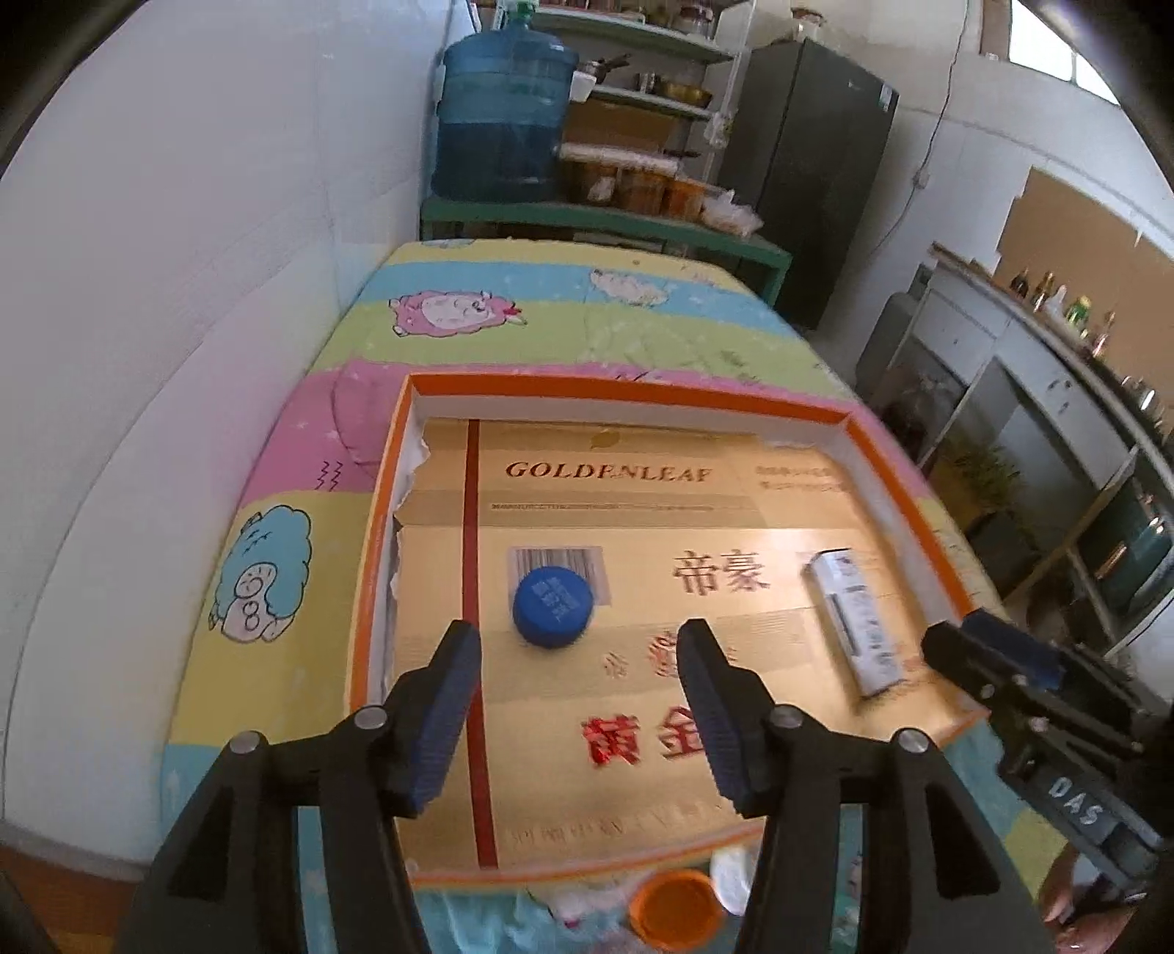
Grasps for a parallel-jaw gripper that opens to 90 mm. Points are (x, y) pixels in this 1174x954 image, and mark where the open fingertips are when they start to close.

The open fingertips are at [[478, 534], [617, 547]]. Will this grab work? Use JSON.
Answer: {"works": false, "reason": "misses"}

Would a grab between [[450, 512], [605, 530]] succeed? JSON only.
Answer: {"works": false, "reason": "misses"}

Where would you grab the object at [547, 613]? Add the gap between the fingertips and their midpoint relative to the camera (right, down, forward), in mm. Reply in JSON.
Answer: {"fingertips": [[487, 597], [618, 626]], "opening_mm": 52, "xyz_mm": [-11, 38, 171]}

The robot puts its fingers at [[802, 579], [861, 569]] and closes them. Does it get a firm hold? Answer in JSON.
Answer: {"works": true}

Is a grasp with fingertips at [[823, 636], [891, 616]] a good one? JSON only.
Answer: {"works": true}

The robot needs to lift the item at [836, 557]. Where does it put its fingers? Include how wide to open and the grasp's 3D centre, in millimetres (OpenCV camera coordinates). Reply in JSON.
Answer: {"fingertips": [[807, 627], [894, 605]], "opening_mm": 71, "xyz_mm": [138, 52, 193]}

